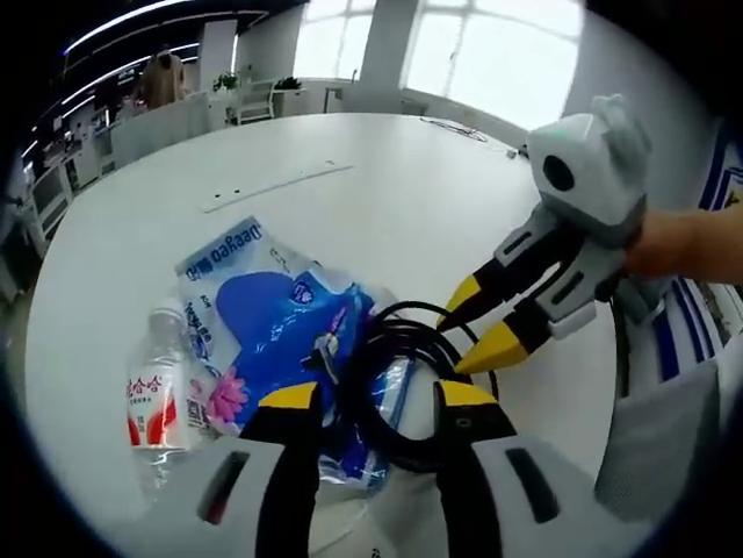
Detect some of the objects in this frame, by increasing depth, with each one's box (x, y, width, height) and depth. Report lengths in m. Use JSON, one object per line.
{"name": "blue plastic package", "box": [176, 217, 235, 272], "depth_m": 0.180}
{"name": "gray office chair", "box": [237, 81, 38, 45], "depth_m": 2.145}
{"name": "green potted plant", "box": [275, 77, 27, 14], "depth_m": 2.374}

